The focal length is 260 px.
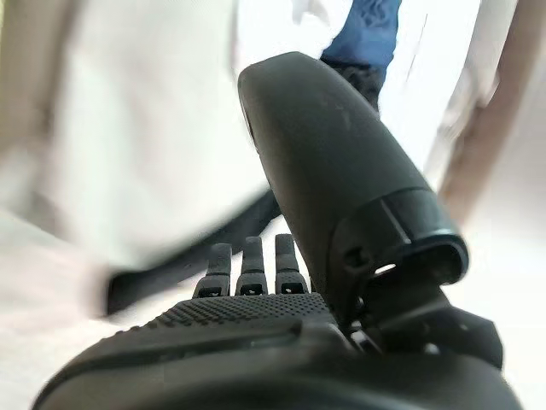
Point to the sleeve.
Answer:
(170,268)

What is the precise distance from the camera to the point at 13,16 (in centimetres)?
38.0

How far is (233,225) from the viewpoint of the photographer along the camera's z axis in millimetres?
450
